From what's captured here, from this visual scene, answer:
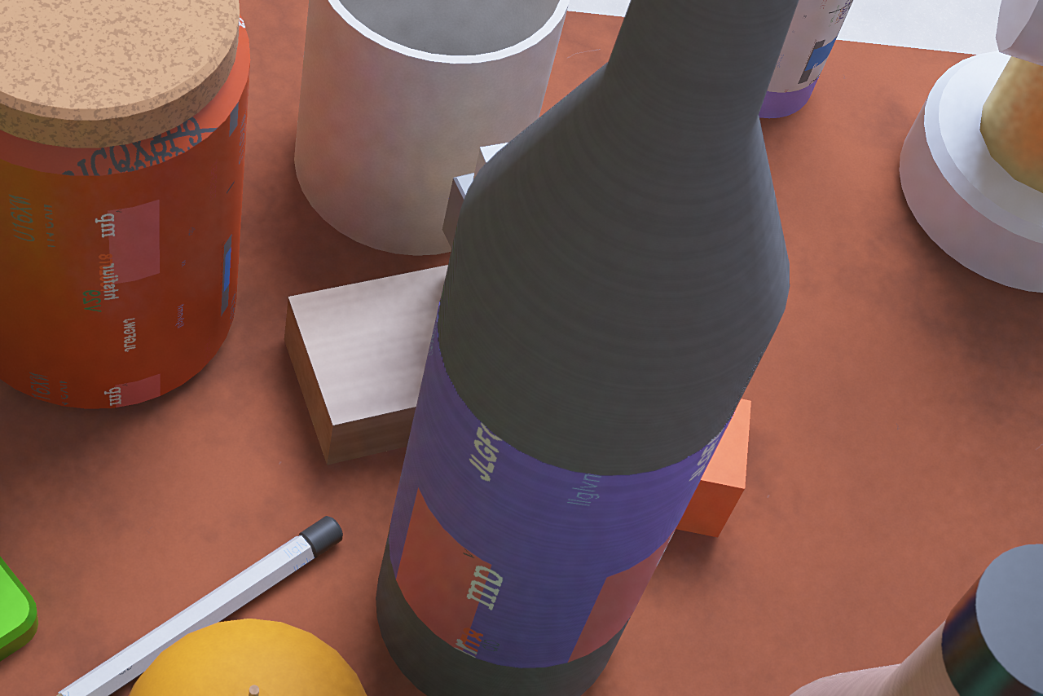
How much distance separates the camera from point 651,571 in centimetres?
48.5

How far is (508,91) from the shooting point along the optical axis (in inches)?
22.12

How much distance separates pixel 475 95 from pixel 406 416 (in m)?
0.102

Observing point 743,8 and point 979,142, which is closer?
point 743,8

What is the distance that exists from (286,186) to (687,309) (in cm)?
28.8

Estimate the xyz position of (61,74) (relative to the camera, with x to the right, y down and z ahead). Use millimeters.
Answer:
(-117, -70, 457)

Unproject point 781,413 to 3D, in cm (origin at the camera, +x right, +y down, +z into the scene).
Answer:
(8.9, 2.2, 61.1)

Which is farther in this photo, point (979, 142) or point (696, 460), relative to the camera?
point (979, 142)

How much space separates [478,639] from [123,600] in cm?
11.6

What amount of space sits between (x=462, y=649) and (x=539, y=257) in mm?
165

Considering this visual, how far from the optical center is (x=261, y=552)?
550 millimetres

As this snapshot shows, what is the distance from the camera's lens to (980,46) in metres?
1.673

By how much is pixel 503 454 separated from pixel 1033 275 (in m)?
0.304

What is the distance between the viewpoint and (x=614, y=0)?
1.626 m

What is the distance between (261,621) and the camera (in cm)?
48.3

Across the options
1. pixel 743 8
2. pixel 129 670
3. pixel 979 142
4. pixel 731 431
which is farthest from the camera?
pixel 979 142

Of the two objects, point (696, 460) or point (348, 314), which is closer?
point (696, 460)

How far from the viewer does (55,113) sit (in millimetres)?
451

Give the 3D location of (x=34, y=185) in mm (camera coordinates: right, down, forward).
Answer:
(-128, -43, 469)

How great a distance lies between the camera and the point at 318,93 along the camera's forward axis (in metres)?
0.582

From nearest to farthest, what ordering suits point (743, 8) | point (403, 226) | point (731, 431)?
point (743, 8) < point (731, 431) < point (403, 226)

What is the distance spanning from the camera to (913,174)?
0.661 m

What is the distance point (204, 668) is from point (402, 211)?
195mm
